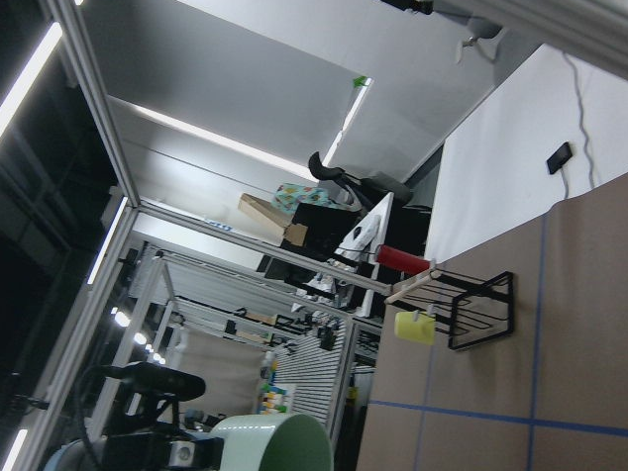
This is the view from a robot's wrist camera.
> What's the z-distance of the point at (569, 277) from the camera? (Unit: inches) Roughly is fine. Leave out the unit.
30
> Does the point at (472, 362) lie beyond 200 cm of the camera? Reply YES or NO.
NO
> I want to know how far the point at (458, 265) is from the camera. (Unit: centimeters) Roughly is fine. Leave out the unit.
114
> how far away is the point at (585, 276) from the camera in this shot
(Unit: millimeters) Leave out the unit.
726
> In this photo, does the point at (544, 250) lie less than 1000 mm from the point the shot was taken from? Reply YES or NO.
YES
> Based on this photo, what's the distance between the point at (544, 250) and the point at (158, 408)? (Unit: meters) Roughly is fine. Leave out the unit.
0.71
